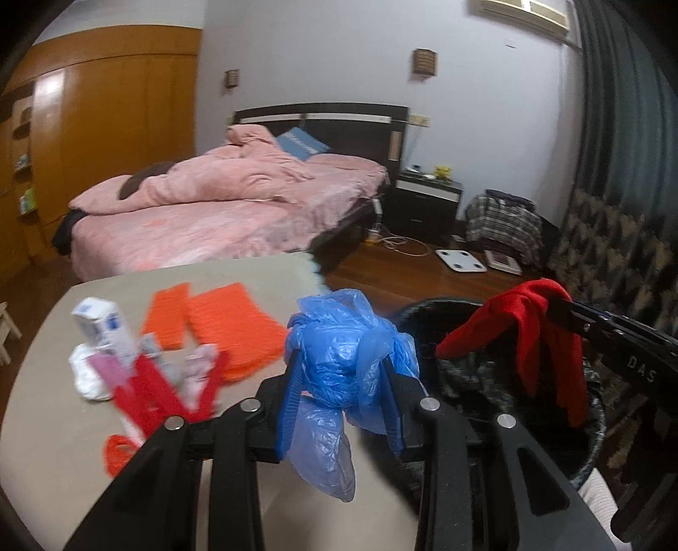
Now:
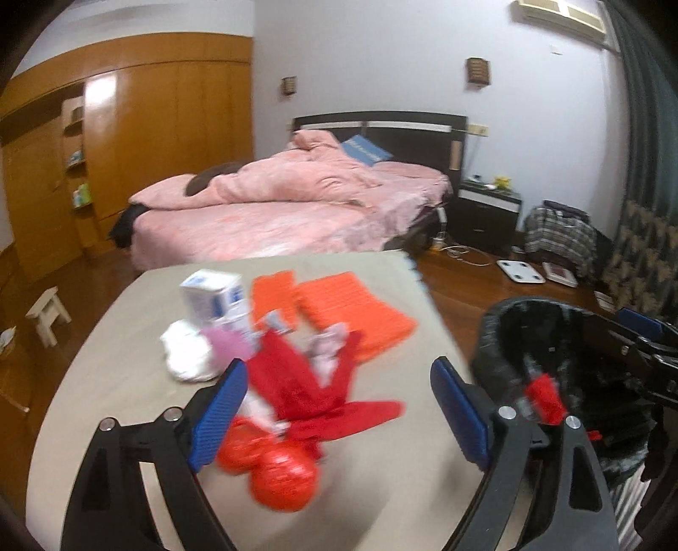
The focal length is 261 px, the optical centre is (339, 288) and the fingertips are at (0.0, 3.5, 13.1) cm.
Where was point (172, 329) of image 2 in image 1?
[76, 352]
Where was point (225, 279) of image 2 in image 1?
[103, 307]
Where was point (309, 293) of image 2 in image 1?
[198, 308]
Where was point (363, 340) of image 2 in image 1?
[233, 360]
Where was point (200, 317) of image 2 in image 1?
[91, 342]
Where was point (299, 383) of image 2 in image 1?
[162, 406]
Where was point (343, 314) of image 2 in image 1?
[225, 330]
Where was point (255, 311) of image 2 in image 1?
[149, 329]
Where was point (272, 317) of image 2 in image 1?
[146, 340]
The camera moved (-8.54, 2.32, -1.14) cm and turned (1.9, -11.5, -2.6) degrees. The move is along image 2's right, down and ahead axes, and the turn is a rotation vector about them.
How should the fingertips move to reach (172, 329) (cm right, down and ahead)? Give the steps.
Same point in image 1: (76, 352)
Lens distortion: too large to triangulate
Depth ~ 24.9 cm
Right of the camera ~ -18.9 cm
Down from the camera ~ 4.7 cm
From the fingertips = (right, down, depth) - fingertips = (-18.9, 4.7, 24.9) - (0.0, 3.5, 13.1) = (-18.9, 1.2, 11.8) cm
Would closing now pinch that exact spot? no
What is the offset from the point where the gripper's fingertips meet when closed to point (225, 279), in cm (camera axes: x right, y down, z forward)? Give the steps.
Same point in image 1: (103, 307)
Lens distortion: too large to triangulate
Depth ~ 23.0 cm
Right of the camera ~ -10.8 cm
Down from the camera ~ -0.9 cm
From the fingertips = (right, down, depth) - fingertips = (-10.8, -0.9, 23.0) - (0.0, 3.5, 13.1) = (-10.8, -4.4, 9.9) cm
Would closing now pinch that exact spot? no
